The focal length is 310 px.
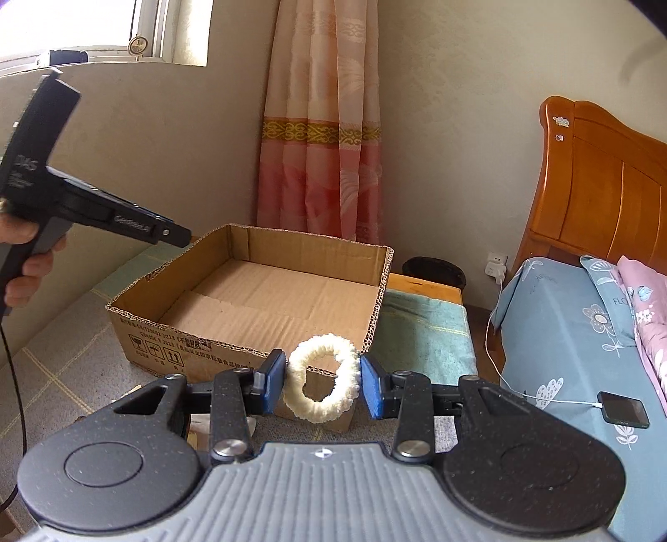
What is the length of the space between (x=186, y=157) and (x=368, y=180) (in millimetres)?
565

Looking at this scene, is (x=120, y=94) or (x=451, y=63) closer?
(x=120, y=94)

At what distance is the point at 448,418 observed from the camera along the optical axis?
0.258 metres

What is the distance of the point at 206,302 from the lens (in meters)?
0.368

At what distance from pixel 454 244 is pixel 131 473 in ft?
4.271

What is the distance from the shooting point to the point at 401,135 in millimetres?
1054

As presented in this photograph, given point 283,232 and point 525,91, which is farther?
point 525,91

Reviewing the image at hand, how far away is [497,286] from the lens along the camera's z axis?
3.932 ft

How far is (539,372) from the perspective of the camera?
2.070ft

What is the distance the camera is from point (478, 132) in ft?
3.121

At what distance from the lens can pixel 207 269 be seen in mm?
428

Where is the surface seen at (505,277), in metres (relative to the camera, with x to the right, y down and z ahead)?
(0.754, -0.035, 1.132)

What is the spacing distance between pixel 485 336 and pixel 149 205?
119.0 cm

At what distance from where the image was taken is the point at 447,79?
0.891m

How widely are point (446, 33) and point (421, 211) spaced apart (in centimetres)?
74.4

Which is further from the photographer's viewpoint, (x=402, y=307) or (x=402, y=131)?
(x=402, y=131)

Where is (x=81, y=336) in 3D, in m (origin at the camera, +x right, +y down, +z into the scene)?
(-0.318, 0.066, 0.313)
